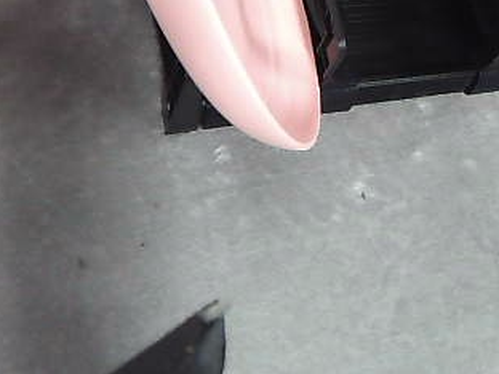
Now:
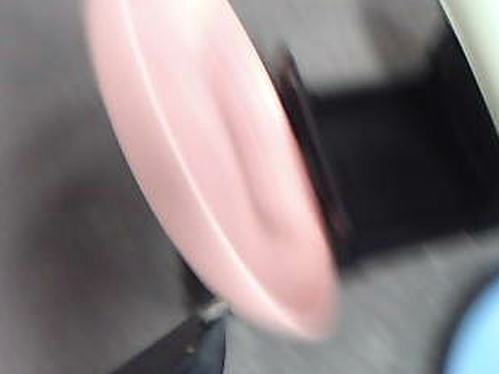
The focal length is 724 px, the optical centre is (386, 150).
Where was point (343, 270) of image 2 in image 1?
[330, 106]
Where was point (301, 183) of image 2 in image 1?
[296, 7]
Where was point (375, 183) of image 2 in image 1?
[371, 21]
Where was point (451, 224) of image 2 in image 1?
[445, 73]
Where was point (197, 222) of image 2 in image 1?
[192, 15]
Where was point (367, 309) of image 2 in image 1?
[350, 147]
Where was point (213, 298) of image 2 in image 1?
[196, 114]
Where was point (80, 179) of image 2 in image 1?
out of view
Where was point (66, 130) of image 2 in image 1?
out of view
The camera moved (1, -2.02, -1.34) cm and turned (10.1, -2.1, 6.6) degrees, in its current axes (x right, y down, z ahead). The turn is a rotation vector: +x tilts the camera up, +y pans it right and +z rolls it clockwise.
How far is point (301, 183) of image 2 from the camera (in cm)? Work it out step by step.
Same point in image 1: (296, 7)
Lens distortion: small
Without the rotation = (296, 7) rotated by (-10.1, 2.1, -6.6) degrees = (316, 146)
Parallax in y = 146 − 183 = -37 px
Pixels from centre = 146 − 150 = -4 px
Depth = (focal length × move down − pixels from centre × move ahead) ÷ parallax = (724 × (-2.02) − (-4) × (-1.34)) ÷ (-37) = (-1462.48 − 5.36) ÷ (-37) = -1467.84 ÷ (-37) = 39.7 cm
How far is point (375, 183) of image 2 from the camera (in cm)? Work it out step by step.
Same point in image 1: (371, 21)
Lens distortion: small
Without the rotation = (371, 21) rotated by (-10.1, 2.1, -6.6) degrees = (390, 151)
Parallax in y = 151 − 183 = -32 px
Pixels from centre = 151 − 150 = 1 px
Depth = (focal length × move down − pixels from centre × move ahead) ÷ parallax = (724 × (-2.02) − 1 × (-1.34)) ÷ (-32) = (-1462.48 − (-1.34)) ÷ (-32) = -1461.14 ÷ (-32) = 45.7 cm
